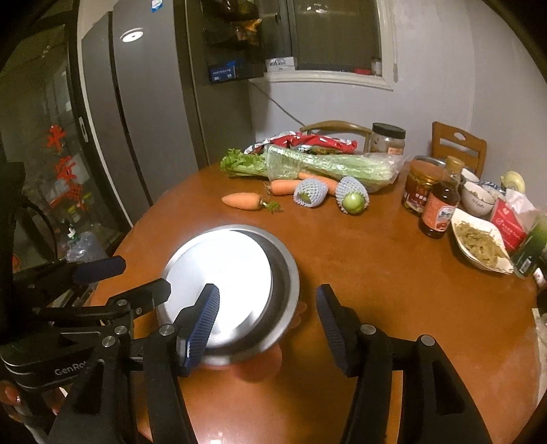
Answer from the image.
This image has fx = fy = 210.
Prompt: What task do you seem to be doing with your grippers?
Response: Handling a round white plate and a metal bowl

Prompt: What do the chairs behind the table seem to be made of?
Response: They seem to be made of wood.

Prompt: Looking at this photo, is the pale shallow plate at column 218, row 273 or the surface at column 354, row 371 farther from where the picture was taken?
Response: The pale shallow plate at column 218, row 273.

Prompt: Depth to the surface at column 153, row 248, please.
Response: Approximately 34.4 cm.

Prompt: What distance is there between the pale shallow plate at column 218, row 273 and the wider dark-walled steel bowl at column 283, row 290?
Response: Approximately 5.7 cm.

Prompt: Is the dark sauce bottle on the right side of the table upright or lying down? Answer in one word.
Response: Upright

